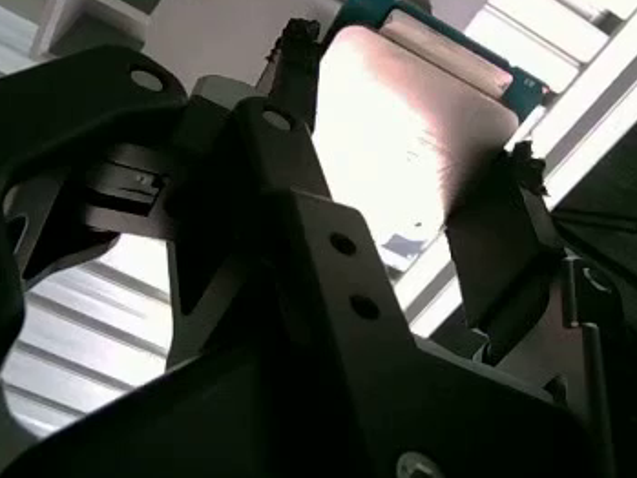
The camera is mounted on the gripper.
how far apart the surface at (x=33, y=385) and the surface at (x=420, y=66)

15.1 inches

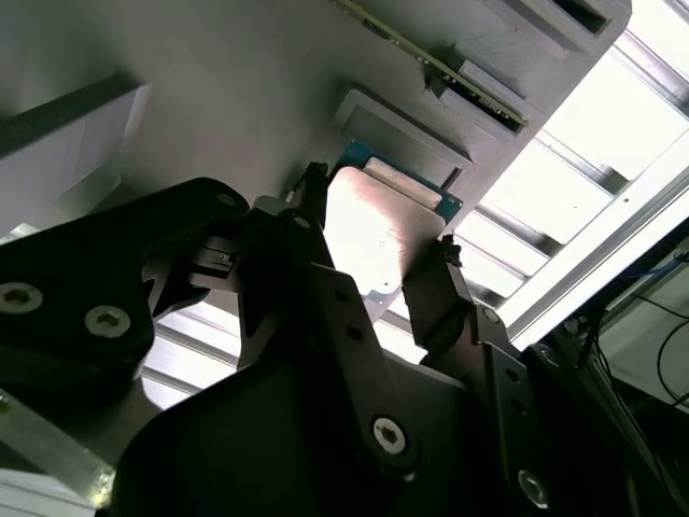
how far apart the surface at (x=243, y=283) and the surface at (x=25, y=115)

3.1 inches

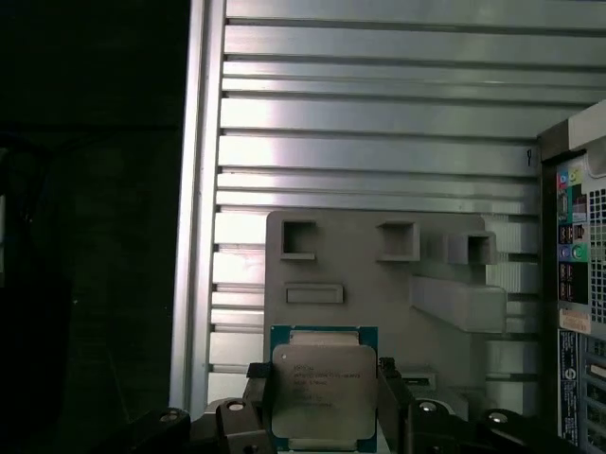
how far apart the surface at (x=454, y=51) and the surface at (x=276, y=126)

8.0 inches

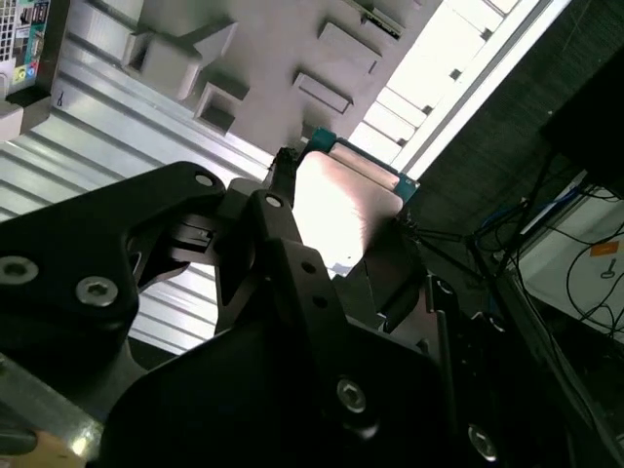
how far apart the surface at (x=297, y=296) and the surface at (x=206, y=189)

1.7 inches

